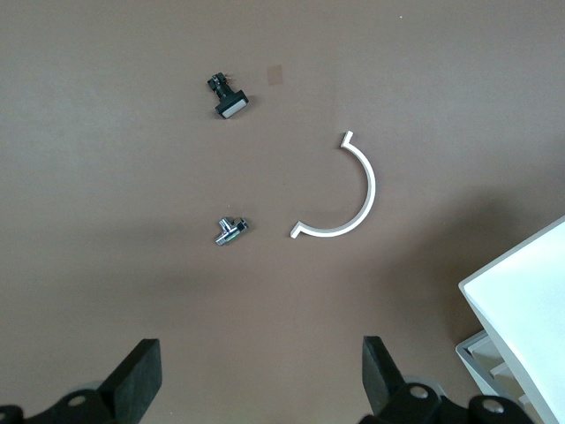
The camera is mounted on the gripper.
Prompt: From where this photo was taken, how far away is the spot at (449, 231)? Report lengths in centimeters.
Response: ~58.7 cm

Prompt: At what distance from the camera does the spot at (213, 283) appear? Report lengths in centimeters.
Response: ~60.3 cm

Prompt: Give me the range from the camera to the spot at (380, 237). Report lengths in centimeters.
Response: ~58.9 cm

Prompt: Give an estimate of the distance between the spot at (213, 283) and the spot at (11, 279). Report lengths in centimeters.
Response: ~36.1 cm

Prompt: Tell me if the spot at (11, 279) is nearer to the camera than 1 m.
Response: yes

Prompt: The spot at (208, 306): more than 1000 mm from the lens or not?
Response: no

